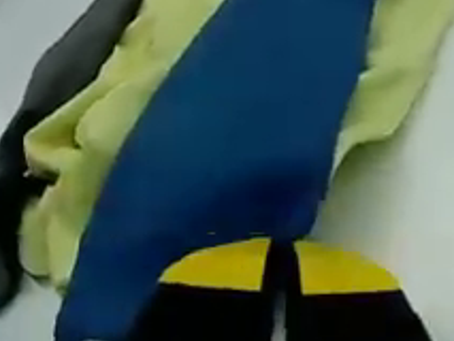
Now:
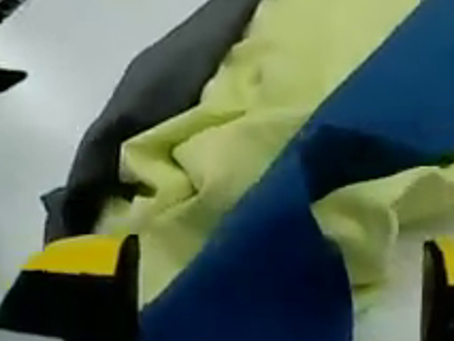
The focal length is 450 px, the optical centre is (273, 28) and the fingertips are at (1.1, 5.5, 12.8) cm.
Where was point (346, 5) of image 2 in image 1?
out of view
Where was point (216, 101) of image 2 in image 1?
[108, 76]
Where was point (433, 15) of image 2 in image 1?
out of view
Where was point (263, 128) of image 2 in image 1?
[144, 84]
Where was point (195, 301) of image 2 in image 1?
[93, 275]
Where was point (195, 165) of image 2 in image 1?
[86, 137]
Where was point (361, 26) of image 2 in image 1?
out of view
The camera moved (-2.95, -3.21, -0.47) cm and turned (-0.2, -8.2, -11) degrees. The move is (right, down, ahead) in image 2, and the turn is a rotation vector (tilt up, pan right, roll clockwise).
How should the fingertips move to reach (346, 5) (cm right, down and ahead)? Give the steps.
Same point in image 1: out of view, so can't triangulate
Depth by eye ~ 31.4 cm
Right of the camera = (x - centre x) * depth / focal length = (346 - 273) * 31.4 / 450 = 5.1 cm
Down from the camera = (y - centre y) * depth / focal length = (5 - 28) * 31.4 / 450 = -1.6 cm
From the fingertips = (right, down, depth) - fingertips = (5.1, -1.6, 31.4) - (1.1, 5.5, 12.8) = (4.0, -7.1, 18.6) cm
Between the fingers? no
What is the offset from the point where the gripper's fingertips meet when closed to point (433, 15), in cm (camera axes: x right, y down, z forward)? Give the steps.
Same point in image 1: out of view, so can't triangulate
Depth by eye ~ 21.6 cm
Right of the camera ~ 8.0 cm
Down from the camera ~ -0.6 cm
From the fingertips = (right, down, depth) - fingertips = (8.0, -0.6, 21.6) - (1.1, 5.5, 12.8) = (6.9, -6.1, 8.8) cm
Between the fingers? no
